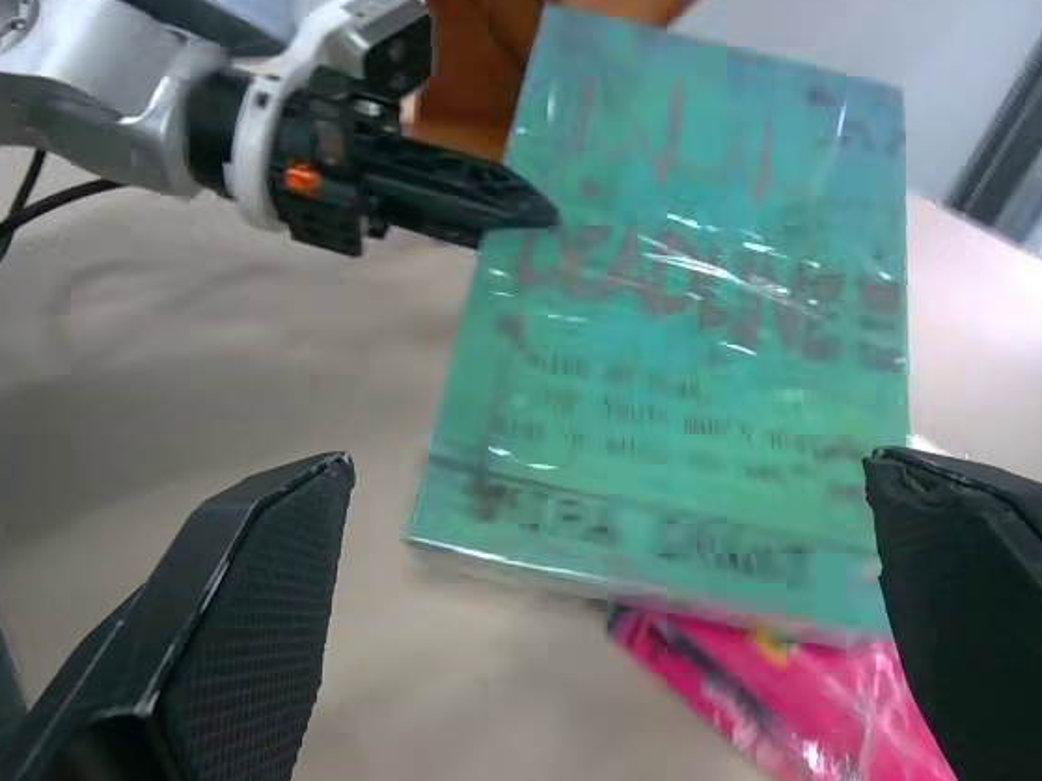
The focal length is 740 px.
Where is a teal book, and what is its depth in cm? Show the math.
Pixel: (679, 375)
Edges: (474, 276), (905, 379)
Apparent span = sqrt((905 - 474)^2 + (379 - 276)^2) = 443 px
Real span: about 15.3 cm
Depth = focal length * real span / apparent span = 740 * 15.3 / 443 = 25.6 cm
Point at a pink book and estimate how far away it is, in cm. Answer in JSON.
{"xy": [822, 716], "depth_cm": 24.9}
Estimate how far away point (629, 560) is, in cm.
22.3
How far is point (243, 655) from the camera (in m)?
0.068
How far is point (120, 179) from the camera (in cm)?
28.1
